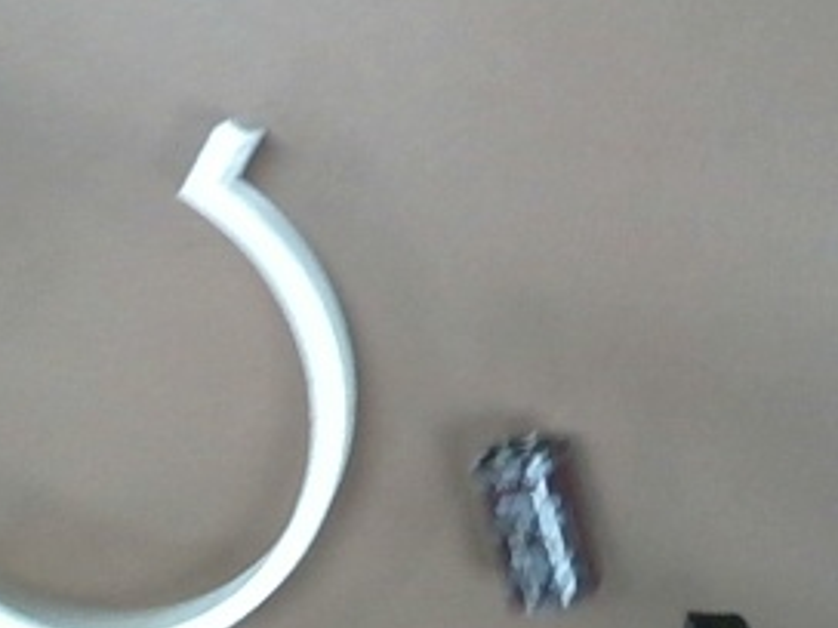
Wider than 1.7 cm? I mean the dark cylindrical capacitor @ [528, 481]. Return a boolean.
True
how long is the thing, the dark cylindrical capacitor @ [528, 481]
Approximately 5.5 cm.
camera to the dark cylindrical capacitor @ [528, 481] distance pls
Approximately 36.3 cm.
